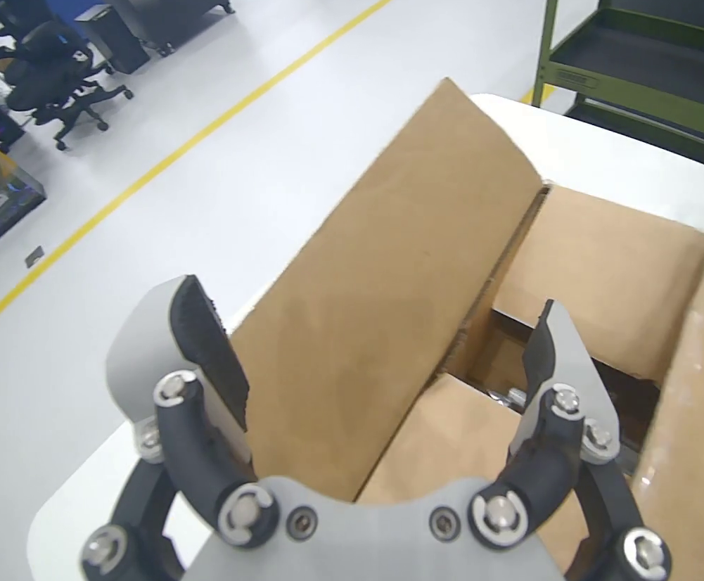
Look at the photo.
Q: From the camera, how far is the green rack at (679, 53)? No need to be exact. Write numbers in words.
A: Twenty-nine inches
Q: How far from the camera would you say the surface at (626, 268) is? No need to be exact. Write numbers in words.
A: Nine inches
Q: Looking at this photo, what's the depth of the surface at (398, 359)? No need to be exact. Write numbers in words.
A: Eight inches
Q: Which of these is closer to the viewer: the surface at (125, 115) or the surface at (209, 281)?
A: The surface at (209, 281)
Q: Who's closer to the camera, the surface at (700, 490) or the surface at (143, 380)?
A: The surface at (143, 380)
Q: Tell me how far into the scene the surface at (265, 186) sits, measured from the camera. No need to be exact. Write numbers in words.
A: Sixty-three inches
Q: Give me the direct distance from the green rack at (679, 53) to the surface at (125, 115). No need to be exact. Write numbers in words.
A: One hundred nineteen inches
